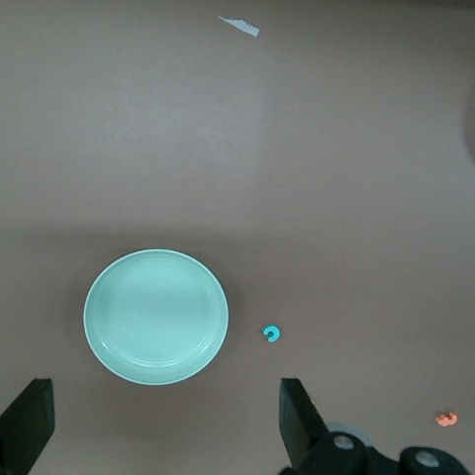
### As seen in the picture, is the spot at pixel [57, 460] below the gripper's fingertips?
yes

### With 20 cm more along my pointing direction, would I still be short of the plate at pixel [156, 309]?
yes

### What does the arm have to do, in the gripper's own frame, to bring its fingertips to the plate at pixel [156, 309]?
left: 4.0 cm, down: 6.7 cm, forward: 37.7 cm

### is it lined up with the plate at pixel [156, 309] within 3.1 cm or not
no

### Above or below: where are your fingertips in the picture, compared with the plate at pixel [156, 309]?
below

